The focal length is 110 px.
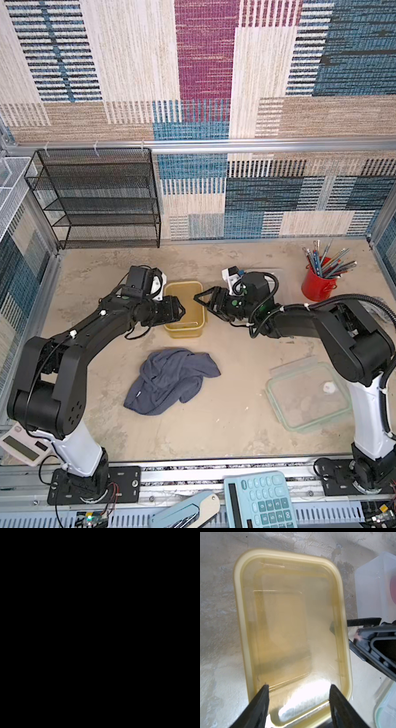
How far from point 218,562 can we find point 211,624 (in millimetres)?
74

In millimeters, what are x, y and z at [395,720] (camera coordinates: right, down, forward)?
(288, 250, 323)

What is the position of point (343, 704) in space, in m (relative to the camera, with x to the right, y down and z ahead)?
(0.029, 0.044, 0.070)

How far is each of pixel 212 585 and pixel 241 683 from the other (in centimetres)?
12.3

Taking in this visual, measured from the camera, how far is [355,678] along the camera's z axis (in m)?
0.252

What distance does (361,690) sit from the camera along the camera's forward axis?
0.853 feet

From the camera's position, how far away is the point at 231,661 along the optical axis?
14.4cm

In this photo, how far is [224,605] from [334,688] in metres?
0.153

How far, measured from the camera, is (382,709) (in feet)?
0.964

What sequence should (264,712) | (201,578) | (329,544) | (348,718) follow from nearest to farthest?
(348,718), (264,712), (201,578), (329,544)

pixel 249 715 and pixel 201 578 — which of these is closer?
pixel 249 715

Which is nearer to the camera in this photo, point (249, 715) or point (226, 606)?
point (249, 715)

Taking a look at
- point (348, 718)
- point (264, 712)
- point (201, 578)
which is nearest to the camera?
point (348, 718)

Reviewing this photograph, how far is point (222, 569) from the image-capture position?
0.141 meters

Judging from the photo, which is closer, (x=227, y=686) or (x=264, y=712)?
(x=264, y=712)

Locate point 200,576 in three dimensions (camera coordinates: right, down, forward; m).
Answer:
(-0.116, -0.060, 0.131)

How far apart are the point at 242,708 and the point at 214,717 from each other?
0.029 meters

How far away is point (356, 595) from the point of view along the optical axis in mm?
260

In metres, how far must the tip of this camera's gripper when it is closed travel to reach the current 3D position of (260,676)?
0.081

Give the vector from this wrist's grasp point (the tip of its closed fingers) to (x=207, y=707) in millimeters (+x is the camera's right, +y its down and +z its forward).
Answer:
(-108, 37, 36)

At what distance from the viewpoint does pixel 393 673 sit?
101 millimetres

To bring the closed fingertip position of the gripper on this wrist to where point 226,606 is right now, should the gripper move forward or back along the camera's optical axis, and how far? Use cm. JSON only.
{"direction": "forward", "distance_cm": 4.6}

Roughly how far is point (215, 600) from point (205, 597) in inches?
0.41

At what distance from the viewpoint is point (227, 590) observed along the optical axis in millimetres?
143

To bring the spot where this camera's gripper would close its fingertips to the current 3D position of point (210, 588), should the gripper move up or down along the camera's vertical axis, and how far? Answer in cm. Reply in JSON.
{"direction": "up", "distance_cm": 9.7}

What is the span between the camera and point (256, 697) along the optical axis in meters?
0.080

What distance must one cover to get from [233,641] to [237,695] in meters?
0.066
